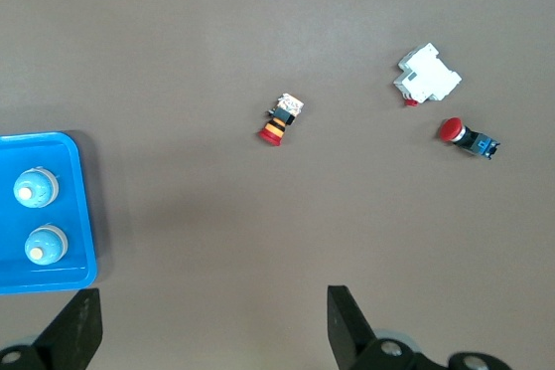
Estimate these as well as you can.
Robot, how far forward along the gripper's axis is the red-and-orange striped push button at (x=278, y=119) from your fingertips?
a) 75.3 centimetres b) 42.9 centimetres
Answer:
b)
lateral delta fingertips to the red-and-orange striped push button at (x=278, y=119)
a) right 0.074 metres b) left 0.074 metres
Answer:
a)
